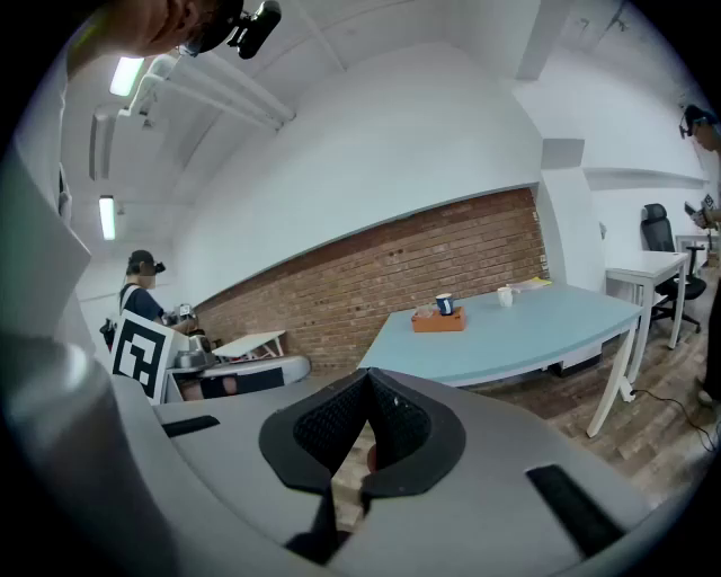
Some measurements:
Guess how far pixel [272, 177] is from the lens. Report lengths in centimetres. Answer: 127.9 cm
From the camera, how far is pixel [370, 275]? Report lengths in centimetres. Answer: 129.4 cm
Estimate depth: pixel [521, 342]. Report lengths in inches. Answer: 17.5 in
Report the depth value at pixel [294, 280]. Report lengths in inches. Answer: 60.5 in
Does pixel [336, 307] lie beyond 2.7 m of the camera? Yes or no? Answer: No
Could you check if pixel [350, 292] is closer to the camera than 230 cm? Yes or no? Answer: Yes
